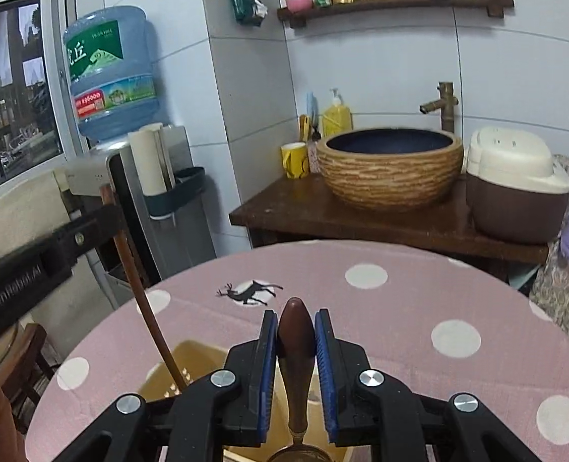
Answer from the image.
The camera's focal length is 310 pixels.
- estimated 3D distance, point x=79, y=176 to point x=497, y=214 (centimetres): 103.9
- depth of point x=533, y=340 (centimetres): 29.5
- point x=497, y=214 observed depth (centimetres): 47.9
